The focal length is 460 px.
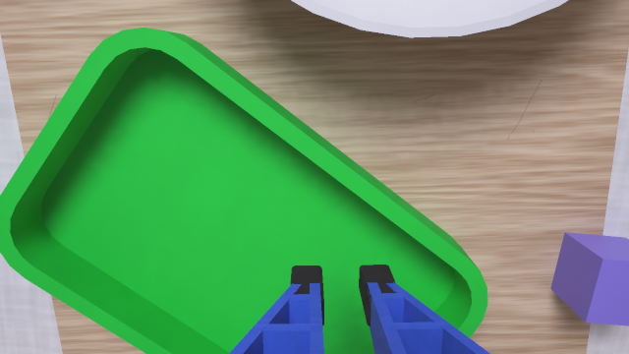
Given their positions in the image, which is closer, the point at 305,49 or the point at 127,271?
the point at 305,49

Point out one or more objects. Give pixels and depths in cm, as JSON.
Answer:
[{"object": "tray", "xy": [208, 208], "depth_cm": 21.2}, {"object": "cube", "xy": [594, 277], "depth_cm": 19.6}]

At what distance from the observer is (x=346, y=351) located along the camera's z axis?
232mm

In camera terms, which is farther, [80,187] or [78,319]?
[78,319]

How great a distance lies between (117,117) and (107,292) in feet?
0.259

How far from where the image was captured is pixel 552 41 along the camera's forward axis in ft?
0.650

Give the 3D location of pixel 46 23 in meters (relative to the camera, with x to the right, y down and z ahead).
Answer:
(-0.112, -0.064, 0.194)

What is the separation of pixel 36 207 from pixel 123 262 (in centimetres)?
4.4

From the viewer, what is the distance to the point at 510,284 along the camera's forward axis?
0.227m

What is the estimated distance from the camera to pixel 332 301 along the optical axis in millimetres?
225

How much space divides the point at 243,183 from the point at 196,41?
0.064 m

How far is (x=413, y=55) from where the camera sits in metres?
0.199

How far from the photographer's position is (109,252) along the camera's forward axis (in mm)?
217

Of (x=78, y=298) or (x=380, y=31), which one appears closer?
(x=380, y=31)

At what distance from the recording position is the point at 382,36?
0.645ft

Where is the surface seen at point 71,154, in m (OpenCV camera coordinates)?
(-0.108, -0.010, 0.205)

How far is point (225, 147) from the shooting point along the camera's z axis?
8.07 inches

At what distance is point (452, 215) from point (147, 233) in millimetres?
142
